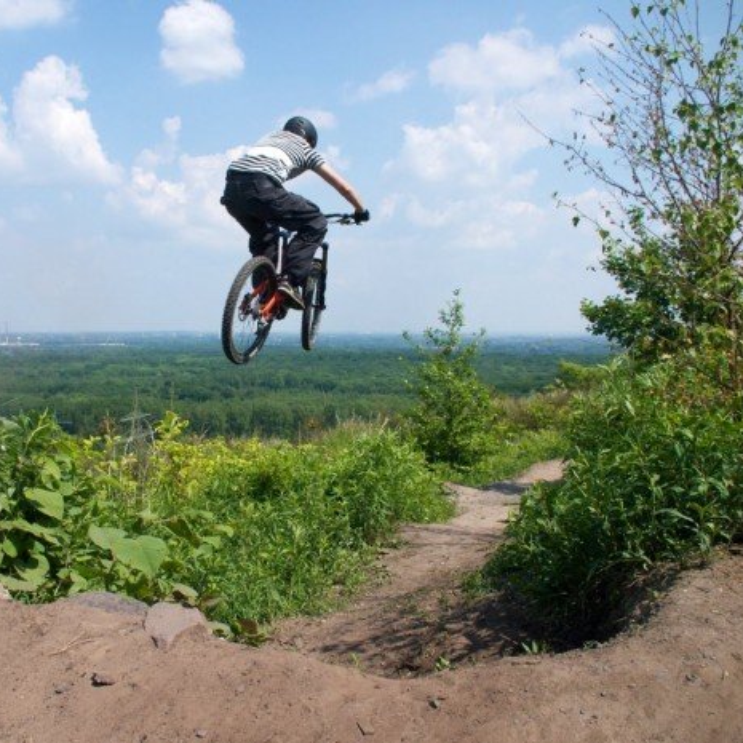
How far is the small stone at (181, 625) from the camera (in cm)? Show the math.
Endpoints: (143, 625), (209, 625)
Physical size ≈ 28.8 cm
Size in pixels = 209 − 143 = 66 px
Focal length ≈ 780 px
Depth = focal length × physical size ÷ size in pixels = 780 × 28.8 ÷ 66 = 340.4 cm
